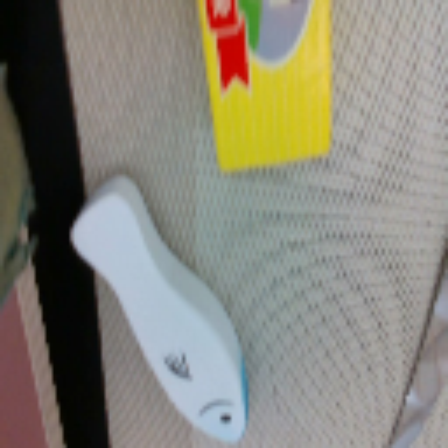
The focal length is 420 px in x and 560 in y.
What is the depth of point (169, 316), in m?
0.17
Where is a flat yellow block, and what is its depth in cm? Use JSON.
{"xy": [271, 78], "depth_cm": 12.1}
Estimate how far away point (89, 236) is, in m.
0.15
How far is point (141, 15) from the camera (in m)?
0.14
